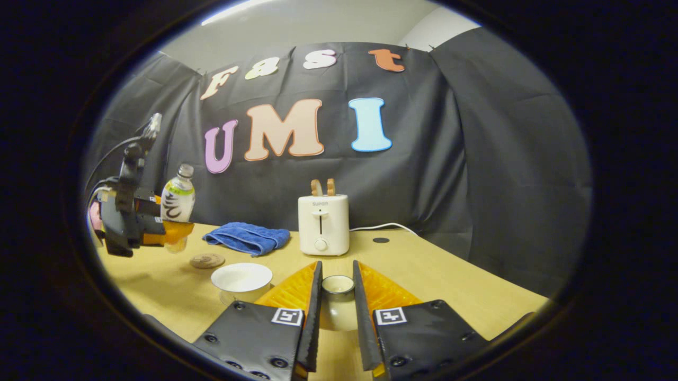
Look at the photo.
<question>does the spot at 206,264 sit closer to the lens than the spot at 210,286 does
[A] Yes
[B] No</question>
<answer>[B]</answer>
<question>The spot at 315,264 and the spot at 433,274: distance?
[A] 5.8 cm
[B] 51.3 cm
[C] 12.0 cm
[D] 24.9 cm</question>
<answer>[D]</answer>
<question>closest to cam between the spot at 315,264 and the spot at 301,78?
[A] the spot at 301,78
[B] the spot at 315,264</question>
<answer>[B]</answer>
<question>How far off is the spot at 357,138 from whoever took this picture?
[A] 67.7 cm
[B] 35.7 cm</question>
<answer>[A]</answer>
